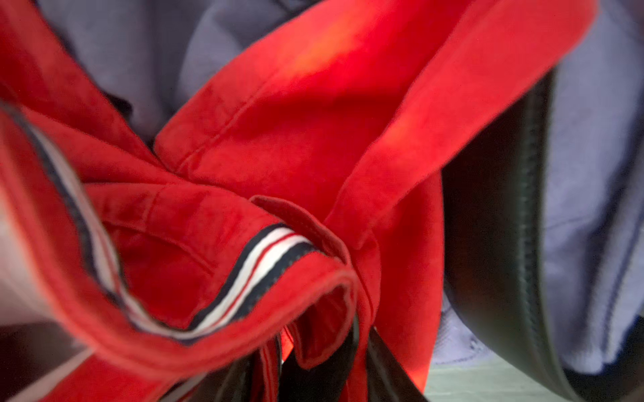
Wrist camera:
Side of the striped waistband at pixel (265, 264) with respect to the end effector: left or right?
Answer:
Left.
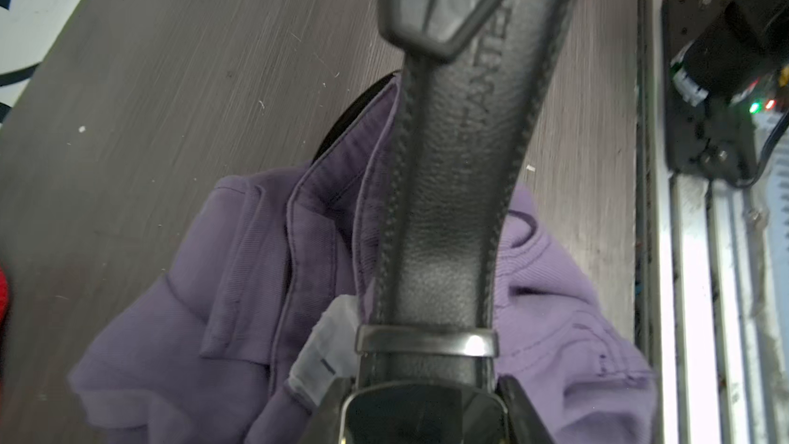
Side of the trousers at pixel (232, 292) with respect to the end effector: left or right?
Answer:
Left.
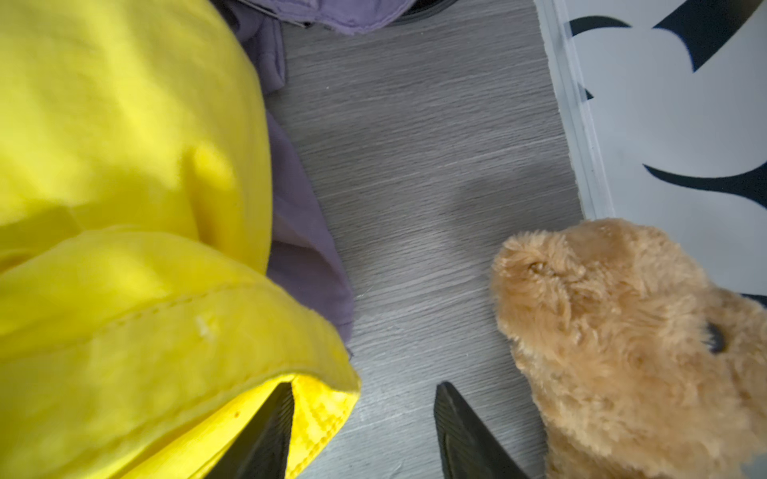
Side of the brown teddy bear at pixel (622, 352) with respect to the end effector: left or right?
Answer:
Right.
